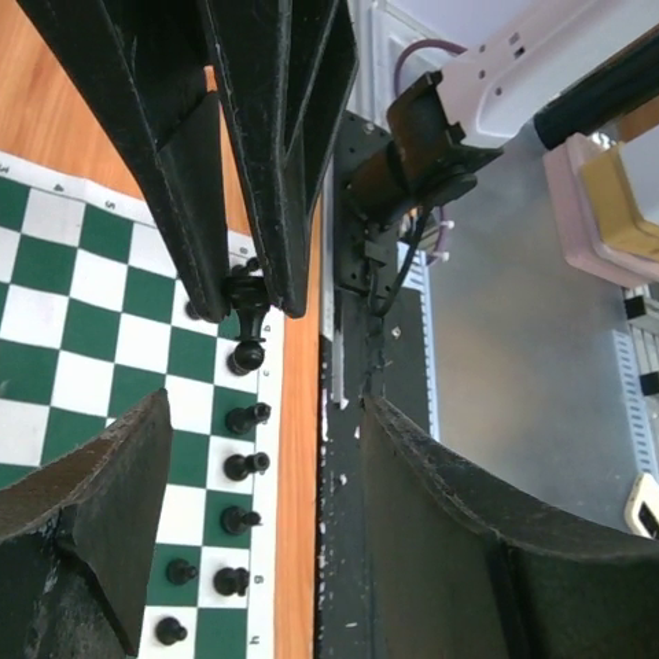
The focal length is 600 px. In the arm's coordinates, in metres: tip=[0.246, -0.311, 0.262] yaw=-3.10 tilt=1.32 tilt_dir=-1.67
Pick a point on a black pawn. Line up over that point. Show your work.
Black pawn: pixel (240, 466)
Going straight down, the gripper lands at: (60, 505)
Error right in the picture ≈ 0.113 m
Error up in the picture ≈ 0.032 m
Picture right, in the arm's axes = (cos(yaw), sin(yaw)) = (cos(-3.10), sin(-3.10)) = (-0.999, -0.042)
Picture up, in the arm's axes = (-sin(yaw), cos(yaw)) = (0.042, -0.999)
Move = error right × picture right + error up × picture up = 0.113 × (-0.999, -0.042) + 0.032 × (0.042, -0.999) = (-0.112, -0.037) m
New position = tip + move = (0.246, -0.311) + (-0.112, -0.037) = (0.134, -0.348) m
Length of the move = √((-0.112)² + (-0.037)²) = 0.118 m
Lined up to begin with (within 0.02 m)? 0.118 ≥ 0.02, so no
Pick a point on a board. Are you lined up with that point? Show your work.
Board: pixel (43, 330)
Going straight down, the gripper lands at: (60, 505)
Error right in the picture ≈ -0.026 m
Error up in the picture ≈ 0.106 m
Picture right, in the arm's axes = (cos(yaw), sin(yaw)) = (cos(-3.10), sin(-3.10)) = (-0.999, -0.042)
Picture up, in the arm's axes = (-sin(yaw), cos(yaw)) = (0.042, -0.999)
Move = error right × picture right + error up × picture up = -0.026 × (-0.999, -0.042) + 0.106 × (0.042, -0.999) = (0.030, -0.105) m
New position = tip + move = (0.246, -0.311) + (0.030, -0.105) = (0.276, -0.416) m
Length of the move = √(0.030² + (-0.105)²) = 0.109 m
Lined up (within 0.02 m)? 0.109 ≥ 0.02, so no
